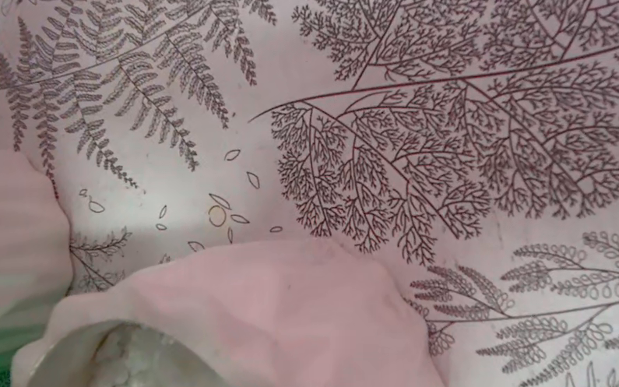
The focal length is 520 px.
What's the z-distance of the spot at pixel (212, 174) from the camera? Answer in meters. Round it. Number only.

0.19

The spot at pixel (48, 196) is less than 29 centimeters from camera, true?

Yes.

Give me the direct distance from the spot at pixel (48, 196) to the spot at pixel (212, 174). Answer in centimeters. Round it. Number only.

8

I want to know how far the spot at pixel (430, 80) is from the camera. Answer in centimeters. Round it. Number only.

16

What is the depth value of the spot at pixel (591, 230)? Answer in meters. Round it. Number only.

0.14

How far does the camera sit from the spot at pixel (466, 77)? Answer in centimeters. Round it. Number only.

16

